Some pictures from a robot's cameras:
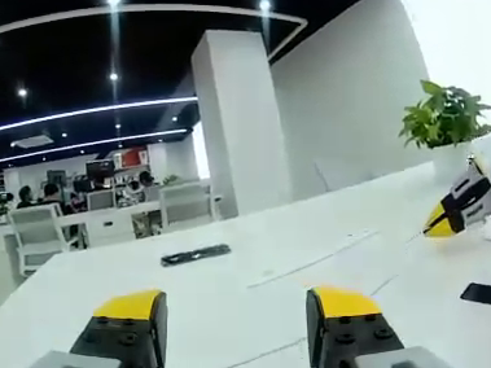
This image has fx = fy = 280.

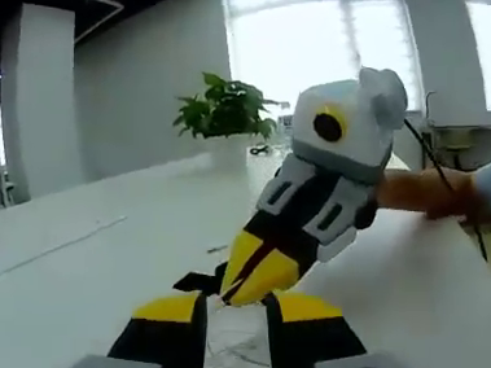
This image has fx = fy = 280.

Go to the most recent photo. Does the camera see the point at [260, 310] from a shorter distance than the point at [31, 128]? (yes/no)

yes

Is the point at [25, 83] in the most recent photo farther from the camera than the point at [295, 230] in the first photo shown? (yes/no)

yes

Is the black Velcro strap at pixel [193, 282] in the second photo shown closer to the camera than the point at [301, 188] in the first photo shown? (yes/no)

yes

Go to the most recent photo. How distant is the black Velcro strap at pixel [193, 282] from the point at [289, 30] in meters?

2.54 meters

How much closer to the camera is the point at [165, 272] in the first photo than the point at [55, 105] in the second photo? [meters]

1.67 meters

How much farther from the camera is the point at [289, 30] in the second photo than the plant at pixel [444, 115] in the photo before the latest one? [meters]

1.55 meters

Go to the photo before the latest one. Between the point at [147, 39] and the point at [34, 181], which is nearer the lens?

the point at [147, 39]

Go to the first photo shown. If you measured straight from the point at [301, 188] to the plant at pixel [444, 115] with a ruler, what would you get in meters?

3.21 meters

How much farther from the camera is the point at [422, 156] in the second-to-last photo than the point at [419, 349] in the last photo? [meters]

2.05 meters

